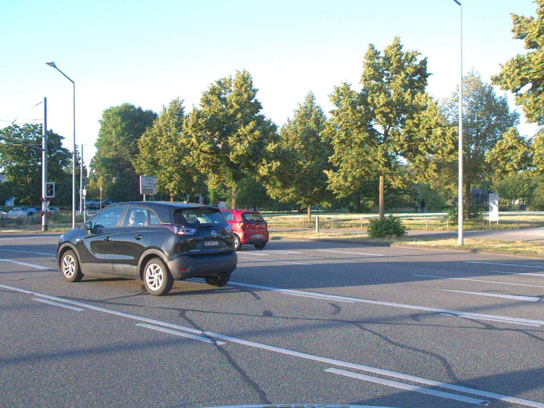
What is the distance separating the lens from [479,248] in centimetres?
2056

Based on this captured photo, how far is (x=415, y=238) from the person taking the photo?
25.8 m

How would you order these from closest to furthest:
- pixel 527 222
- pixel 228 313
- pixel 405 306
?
1. pixel 228 313
2. pixel 405 306
3. pixel 527 222

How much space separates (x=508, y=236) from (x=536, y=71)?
9.09 m

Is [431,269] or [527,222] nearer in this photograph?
[431,269]

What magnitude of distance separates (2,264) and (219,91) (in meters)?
20.7

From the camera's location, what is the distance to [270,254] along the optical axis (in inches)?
721

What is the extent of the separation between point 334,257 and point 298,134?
21.9m

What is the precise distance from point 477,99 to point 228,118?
14992mm

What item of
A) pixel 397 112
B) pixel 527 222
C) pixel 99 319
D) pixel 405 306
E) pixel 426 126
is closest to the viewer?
pixel 99 319

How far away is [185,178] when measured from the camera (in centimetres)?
4528

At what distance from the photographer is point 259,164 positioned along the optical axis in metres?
32.6

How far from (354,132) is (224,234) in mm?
17433

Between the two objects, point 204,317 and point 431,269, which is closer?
point 204,317

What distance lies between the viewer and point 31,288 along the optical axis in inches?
403

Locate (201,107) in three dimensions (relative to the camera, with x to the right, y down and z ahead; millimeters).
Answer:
(-4304, -5640, 33727)

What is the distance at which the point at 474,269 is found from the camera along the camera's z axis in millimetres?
14401

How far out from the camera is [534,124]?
21073 mm

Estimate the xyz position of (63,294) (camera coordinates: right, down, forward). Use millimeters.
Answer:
(-3601, 1495, 9506)

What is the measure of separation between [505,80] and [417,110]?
5.06 metres

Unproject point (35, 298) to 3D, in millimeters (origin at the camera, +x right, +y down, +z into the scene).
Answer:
(-3955, 1500, 9237)

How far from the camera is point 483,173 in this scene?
32.6 meters

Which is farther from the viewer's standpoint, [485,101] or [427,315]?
[485,101]
